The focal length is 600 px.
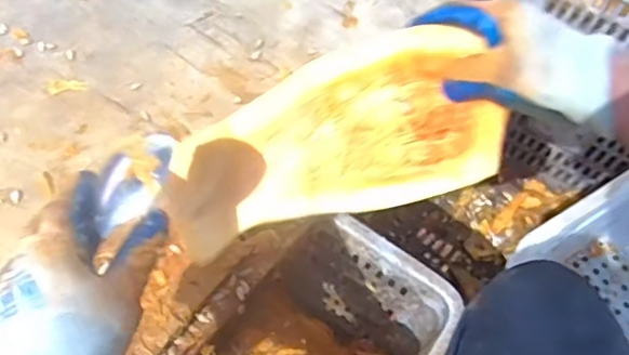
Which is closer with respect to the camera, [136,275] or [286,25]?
[136,275]

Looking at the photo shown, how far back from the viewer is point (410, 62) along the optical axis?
44.5 centimetres

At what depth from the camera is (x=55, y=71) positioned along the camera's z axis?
0.675 metres

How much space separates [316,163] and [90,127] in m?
0.292

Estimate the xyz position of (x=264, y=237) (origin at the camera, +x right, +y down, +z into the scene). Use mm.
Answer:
(-50, 60, 603)

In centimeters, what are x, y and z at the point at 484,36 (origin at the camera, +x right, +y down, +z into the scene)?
(11.7, -9.7, 41.6)

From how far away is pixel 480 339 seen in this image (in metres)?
0.470

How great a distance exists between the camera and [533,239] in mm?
651

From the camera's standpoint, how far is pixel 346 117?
19.03 inches

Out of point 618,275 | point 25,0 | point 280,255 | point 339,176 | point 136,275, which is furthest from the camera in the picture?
point 618,275

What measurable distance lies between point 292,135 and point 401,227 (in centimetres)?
53.4

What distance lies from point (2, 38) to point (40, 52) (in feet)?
0.174

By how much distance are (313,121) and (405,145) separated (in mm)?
75

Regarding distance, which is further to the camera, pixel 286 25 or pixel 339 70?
pixel 286 25

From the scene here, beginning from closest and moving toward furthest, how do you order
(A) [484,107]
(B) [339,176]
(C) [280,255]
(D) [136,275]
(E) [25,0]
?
(D) [136,275] → (A) [484,107] → (B) [339,176] → (C) [280,255] → (E) [25,0]

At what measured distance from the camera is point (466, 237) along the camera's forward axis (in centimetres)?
98.3

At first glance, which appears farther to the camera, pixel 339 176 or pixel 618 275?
pixel 618 275

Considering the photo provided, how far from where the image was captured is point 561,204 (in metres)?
1.015

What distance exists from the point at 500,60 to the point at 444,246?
0.607m

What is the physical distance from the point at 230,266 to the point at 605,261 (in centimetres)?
67.6

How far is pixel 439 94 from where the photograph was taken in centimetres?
45.6

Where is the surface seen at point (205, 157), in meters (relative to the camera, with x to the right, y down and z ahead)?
(-0.088, -0.016, 0.488)

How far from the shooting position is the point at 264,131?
0.481 m
